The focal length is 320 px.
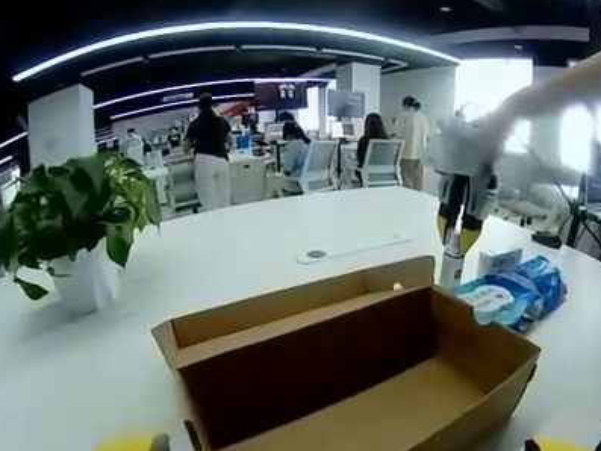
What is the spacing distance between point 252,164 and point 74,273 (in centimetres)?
272.7

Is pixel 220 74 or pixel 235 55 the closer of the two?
pixel 235 55

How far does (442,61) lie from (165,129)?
523.5 cm

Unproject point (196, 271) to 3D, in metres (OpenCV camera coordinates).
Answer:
(-0.221, 0.089, 0.643)

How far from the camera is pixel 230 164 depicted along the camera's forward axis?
3001 mm

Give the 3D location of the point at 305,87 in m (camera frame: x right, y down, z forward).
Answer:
(0.003, -1.546, 3.315)

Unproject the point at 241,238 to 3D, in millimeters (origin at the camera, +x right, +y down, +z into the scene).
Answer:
(-153, 30, 818)

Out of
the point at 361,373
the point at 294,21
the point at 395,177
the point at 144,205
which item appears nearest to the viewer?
the point at 361,373

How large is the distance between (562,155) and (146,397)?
15.450ft

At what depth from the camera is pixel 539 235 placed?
2.337 feet

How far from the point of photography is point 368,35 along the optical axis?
159.17 inches

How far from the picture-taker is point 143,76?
5038mm

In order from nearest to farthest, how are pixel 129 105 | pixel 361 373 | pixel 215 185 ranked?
pixel 361 373 < pixel 215 185 < pixel 129 105

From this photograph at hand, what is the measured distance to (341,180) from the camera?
138.05 inches

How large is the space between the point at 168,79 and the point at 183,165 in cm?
365.1

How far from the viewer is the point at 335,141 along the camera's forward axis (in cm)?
306.8

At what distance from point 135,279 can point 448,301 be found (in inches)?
24.46

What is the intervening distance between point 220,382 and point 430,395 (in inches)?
8.59

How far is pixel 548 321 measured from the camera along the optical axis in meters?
0.38

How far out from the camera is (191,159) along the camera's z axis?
115.31 inches

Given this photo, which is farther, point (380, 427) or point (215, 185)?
point (215, 185)

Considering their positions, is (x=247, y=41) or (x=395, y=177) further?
(x=247, y=41)

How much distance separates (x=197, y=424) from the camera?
0.669 ft
